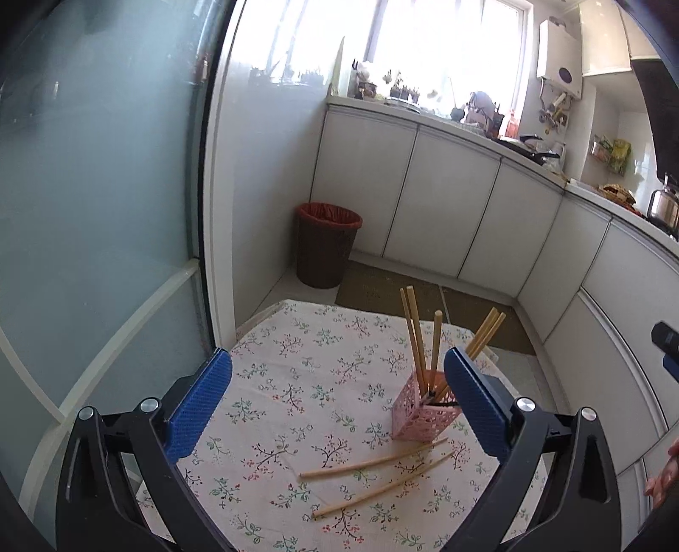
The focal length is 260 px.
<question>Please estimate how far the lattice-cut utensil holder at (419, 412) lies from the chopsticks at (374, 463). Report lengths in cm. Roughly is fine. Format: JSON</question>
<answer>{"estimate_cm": 10}</answer>
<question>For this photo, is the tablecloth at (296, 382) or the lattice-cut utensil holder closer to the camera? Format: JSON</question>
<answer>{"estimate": "lattice-cut utensil holder"}</answer>
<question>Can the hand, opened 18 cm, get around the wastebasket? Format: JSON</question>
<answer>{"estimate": false}</answer>
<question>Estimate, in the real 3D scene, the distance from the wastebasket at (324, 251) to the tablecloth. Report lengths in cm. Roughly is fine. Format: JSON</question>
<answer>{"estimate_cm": 66}</answer>
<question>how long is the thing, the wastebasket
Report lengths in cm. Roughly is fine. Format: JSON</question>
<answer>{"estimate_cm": 37}</answer>
